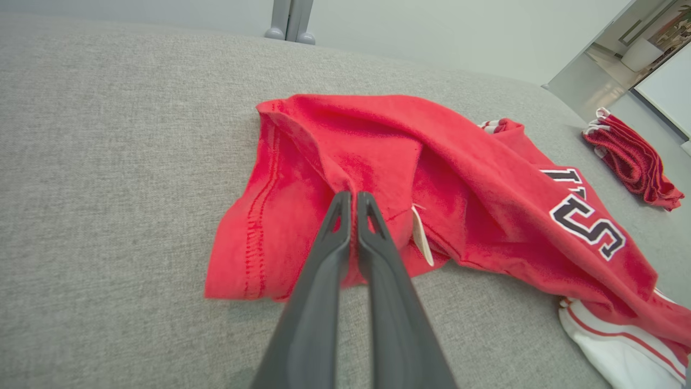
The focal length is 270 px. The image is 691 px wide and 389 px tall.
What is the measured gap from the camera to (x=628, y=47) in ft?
10.78

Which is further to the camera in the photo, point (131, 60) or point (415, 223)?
point (131, 60)

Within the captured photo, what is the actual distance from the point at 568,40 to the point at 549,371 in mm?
1087

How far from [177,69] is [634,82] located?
4782 mm

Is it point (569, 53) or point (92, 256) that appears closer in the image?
point (92, 256)

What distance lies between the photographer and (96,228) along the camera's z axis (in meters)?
0.12

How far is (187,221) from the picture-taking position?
0.14 metres

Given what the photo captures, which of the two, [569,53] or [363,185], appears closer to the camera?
[363,185]

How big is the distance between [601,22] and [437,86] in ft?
3.10

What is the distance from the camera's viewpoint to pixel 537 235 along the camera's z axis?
0.492ft

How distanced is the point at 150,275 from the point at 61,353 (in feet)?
0.13

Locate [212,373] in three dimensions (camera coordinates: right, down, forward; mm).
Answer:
(-56, 79, 108)

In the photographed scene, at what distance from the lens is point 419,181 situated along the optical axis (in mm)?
151

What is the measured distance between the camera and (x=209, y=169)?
159 mm

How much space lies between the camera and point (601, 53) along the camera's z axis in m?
3.30

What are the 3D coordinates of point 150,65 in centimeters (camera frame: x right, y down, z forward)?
(-14.9, -9.3, 19.6)

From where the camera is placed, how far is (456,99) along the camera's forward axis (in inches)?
12.84

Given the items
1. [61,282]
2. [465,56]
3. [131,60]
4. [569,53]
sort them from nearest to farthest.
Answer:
[61,282]
[131,60]
[465,56]
[569,53]

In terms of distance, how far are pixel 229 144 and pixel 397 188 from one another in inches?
4.52

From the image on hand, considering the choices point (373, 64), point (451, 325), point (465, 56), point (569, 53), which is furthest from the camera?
point (569, 53)

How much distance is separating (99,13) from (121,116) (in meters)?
0.45

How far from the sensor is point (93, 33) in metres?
0.20

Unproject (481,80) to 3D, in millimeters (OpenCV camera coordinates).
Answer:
(222, -172, 423)
